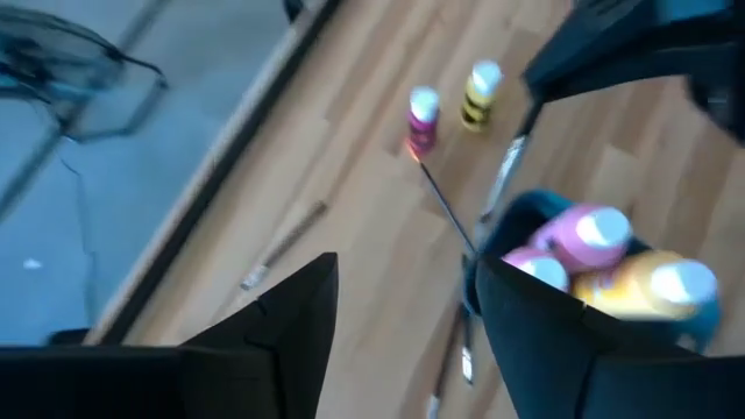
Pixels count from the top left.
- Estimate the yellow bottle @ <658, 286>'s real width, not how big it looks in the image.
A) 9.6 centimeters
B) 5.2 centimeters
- B
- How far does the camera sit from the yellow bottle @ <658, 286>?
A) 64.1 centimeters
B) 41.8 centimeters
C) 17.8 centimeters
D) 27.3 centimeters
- D
